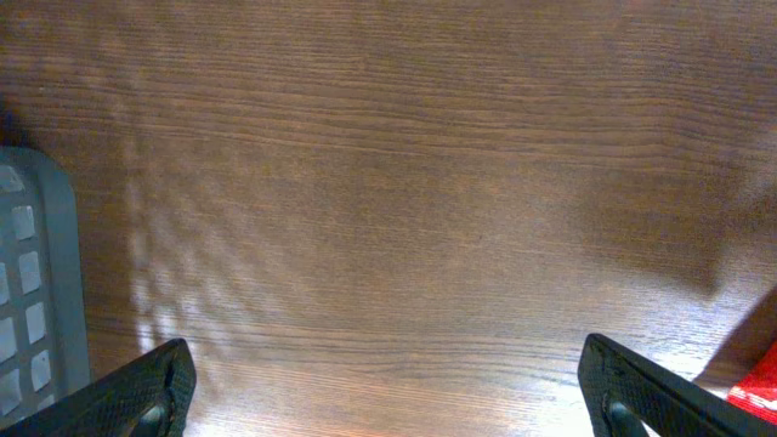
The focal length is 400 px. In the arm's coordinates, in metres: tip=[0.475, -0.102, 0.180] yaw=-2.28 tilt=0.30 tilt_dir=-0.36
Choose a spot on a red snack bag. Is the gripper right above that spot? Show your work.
Red snack bag: at (754, 393)
Where the gripper would land: (416, 221)
Offset right in the image: about 0.237 m
Offset up in the image: about -0.113 m
Image right, in the arm's axes = (cos(yaw), sin(yaw)) = (cos(-2.28), sin(-2.28)) = (-0.651, -0.759)
Image up, in the arm's axes = (-sin(yaw), cos(yaw)) = (0.759, -0.651)
Move = offset right * image right + offset up * image up = 0.237 * (-0.651, -0.759) + (-0.113) * (0.759, -0.651) = (-0.240, -0.106) m
New position = tip + move = (0.475, -0.102) + (-0.240, -0.106) = (0.235, -0.208) m
Length of the move = sqrt((-0.240)^2 + (-0.106)^2) = 0.262 m
Lined up (within 0.02 m)? 0.262 >= 0.02, so no
